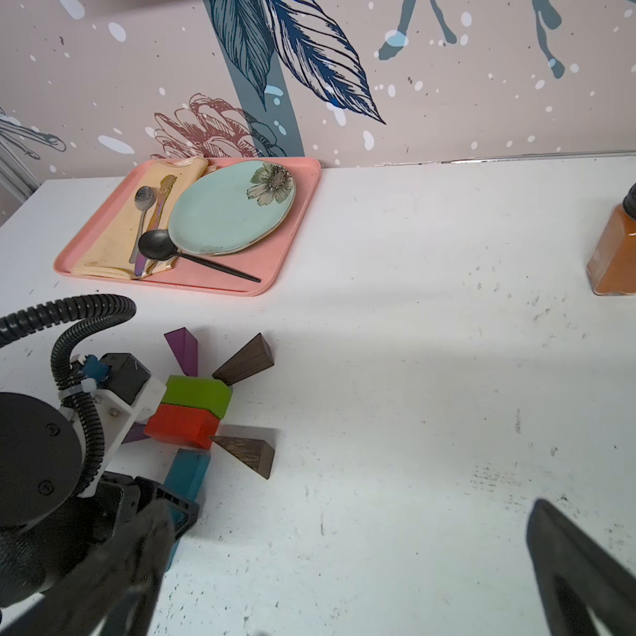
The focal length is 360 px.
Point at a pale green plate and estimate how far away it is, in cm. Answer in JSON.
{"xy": [223, 215], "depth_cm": 54.7}
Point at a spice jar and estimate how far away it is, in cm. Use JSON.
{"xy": [634, 247], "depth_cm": 31.6}
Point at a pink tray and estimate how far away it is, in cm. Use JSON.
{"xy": [290, 220], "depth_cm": 52.2}
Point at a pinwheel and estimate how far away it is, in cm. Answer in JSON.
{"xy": [191, 407], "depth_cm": 35.4}
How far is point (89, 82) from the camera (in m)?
0.585
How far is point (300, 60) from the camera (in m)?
0.507
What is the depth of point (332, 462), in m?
0.330
